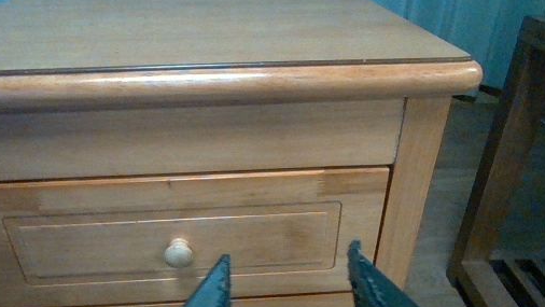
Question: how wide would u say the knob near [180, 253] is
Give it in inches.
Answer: Roughly 0.9 in.

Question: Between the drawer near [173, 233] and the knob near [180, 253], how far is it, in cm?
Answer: Approximately 1.9 cm.

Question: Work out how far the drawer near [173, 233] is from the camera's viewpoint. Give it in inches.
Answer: It's roughly 15.0 in from the lens.

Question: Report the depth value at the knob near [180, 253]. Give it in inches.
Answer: Around 14.8 in.

